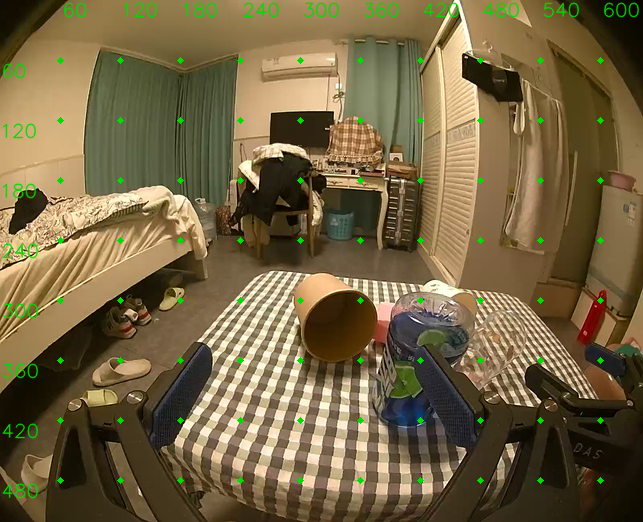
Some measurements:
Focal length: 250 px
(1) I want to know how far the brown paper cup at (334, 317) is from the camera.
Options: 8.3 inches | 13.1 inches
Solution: 13.1 inches
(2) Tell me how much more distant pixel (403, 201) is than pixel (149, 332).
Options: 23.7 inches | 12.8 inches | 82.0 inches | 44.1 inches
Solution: 44.1 inches
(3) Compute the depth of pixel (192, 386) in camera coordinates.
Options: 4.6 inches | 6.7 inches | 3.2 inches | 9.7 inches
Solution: 3.2 inches
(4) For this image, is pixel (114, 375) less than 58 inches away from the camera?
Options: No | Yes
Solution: Yes
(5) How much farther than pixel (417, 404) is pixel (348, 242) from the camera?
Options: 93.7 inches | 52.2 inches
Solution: 93.7 inches
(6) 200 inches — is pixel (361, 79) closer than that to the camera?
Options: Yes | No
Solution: Yes
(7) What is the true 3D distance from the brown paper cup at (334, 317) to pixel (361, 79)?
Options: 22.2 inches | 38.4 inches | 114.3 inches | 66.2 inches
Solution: 114.3 inches
